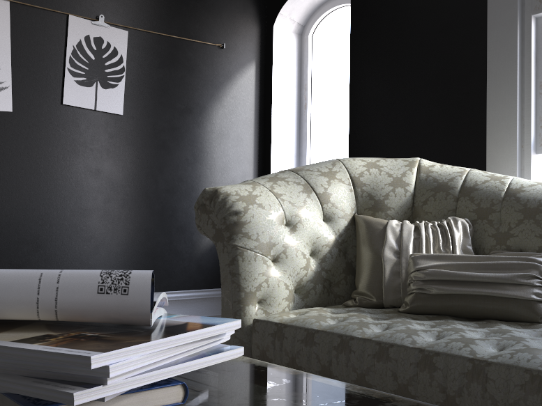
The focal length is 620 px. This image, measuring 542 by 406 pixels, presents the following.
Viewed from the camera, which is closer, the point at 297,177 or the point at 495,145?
the point at 297,177

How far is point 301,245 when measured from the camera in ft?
8.61

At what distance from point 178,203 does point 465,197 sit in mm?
2282

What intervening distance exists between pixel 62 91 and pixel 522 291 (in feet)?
9.84

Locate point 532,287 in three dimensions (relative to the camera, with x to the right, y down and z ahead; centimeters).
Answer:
(90, 29, 210)

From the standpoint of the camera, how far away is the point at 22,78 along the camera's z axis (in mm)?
3766

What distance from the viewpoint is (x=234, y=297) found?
2433mm

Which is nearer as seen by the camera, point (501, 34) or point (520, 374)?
point (520, 374)

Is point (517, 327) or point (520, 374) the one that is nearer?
point (520, 374)

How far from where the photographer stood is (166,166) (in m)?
4.38

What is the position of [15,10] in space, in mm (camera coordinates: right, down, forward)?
(-1509, -1139, 3754)

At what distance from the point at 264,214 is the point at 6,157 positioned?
6.32 ft

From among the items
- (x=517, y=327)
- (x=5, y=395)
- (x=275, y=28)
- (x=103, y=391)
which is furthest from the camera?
(x=275, y=28)

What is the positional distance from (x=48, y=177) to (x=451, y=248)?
8.23ft

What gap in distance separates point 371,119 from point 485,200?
1557 millimetres

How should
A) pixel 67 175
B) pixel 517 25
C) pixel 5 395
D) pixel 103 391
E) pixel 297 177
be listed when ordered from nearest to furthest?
pixel 103 391
pixel 5 395
pixel 297 177
pixel 517 25
pixel 67 175

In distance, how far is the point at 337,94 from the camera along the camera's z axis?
4.84 m

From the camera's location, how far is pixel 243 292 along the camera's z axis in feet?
7.96

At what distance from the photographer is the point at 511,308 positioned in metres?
2.09

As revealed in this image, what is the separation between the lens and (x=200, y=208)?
2629mm

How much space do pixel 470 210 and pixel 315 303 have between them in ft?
2.63

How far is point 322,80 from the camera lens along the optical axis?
4.97 m

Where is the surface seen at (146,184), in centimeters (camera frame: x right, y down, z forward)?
(-85, -12, 428)
